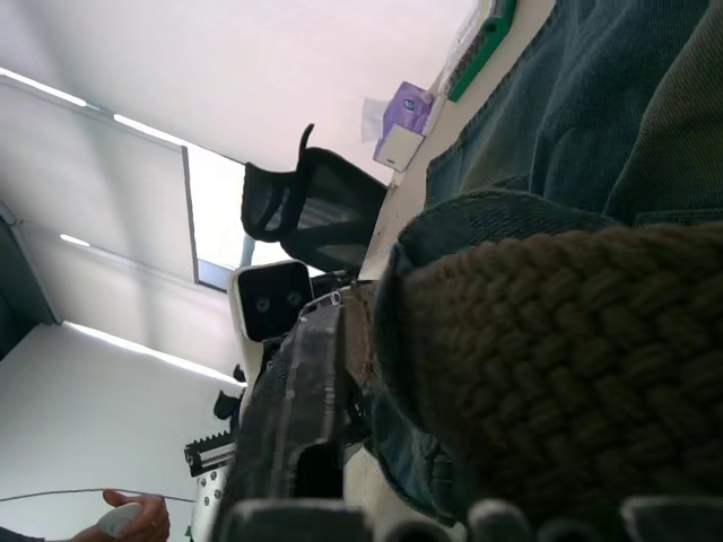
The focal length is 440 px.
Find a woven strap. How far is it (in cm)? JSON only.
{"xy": [563, 352], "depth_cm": 6.6}
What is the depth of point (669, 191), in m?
0.154
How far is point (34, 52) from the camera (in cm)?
153.6
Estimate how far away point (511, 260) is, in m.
0.077
